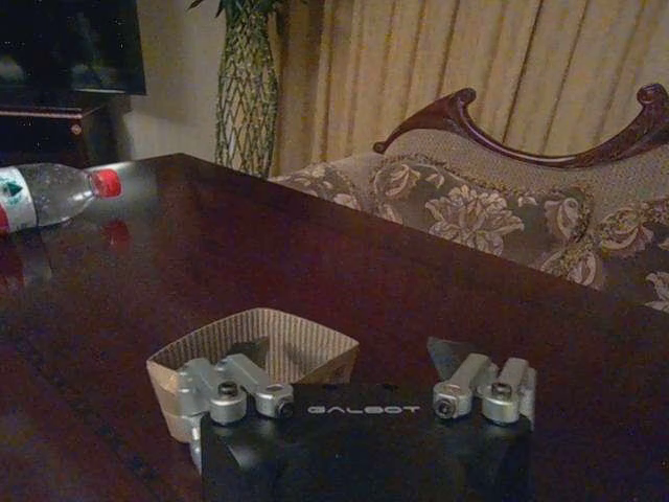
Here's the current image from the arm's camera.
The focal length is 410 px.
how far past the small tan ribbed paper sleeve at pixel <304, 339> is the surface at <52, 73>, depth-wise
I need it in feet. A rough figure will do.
Roughly 6 feet.

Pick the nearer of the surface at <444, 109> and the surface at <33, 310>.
The surface at <33, 310>.

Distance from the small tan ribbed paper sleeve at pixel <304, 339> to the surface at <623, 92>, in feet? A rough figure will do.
Roughly 7 feet.

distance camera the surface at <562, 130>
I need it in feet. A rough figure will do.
Roughly 6 feet.

